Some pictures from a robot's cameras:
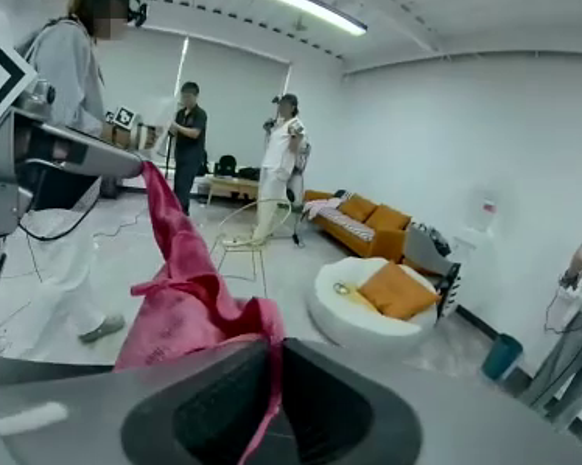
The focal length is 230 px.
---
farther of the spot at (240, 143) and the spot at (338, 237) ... the spot at (240, 143)
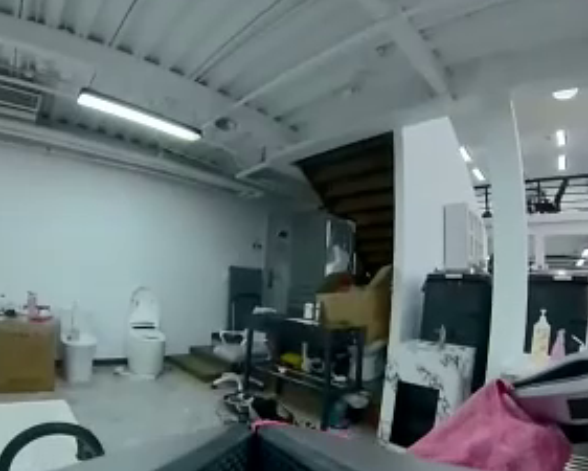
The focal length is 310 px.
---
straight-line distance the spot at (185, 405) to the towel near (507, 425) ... 298 centimetres
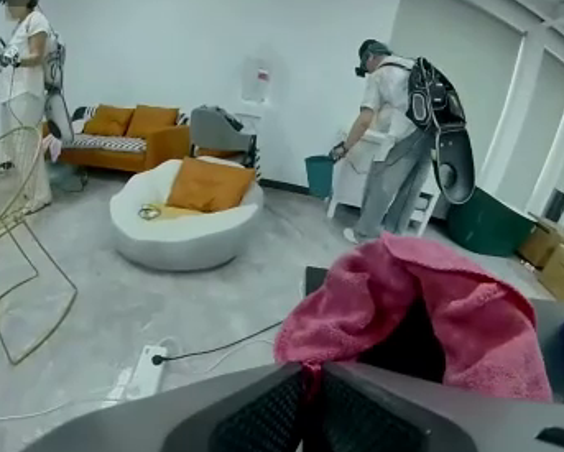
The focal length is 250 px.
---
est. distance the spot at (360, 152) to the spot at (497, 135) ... 195 centimetres
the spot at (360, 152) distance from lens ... 198 centimetres
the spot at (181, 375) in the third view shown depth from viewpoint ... 82 centimetres
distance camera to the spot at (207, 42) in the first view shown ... 291 centimetres
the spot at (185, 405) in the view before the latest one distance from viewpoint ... 255 centimetres
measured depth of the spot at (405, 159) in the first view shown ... 290 centimetres
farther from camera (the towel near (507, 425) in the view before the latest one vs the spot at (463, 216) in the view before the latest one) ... the spot at (463, 216) in the view before the latest one
